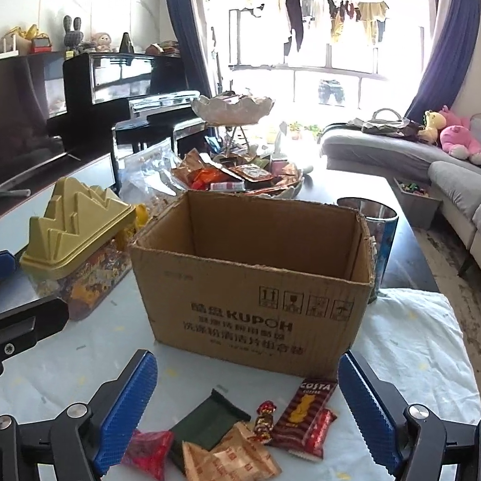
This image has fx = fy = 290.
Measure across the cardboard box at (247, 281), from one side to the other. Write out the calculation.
True span ≈ 20.2 cm
Edges: (231, 361), (266, 198)
Apparent span = sqrt((266 - 231)^2 + (361 - 198)^2) = 167 px
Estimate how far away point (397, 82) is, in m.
2.575
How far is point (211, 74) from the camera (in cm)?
221.9
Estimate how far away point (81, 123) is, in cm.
142.0
